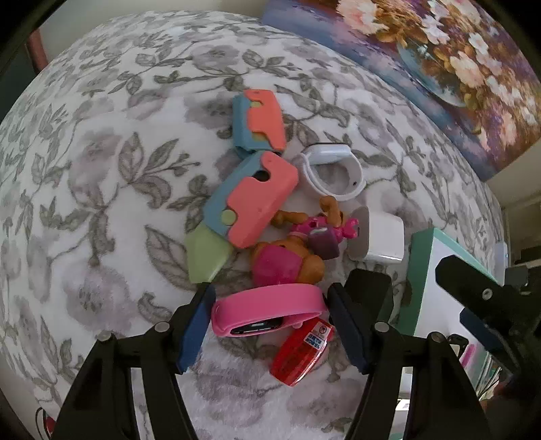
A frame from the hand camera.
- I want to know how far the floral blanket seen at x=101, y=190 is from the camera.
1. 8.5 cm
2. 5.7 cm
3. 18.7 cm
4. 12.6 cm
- 4. 12.6 cm
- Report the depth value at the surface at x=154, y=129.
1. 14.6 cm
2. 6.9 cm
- 1. 14.6 cm
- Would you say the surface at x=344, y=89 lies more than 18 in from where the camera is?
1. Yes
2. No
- 2. No
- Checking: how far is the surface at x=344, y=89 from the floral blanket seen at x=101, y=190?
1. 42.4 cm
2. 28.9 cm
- 2. 28.9 cm
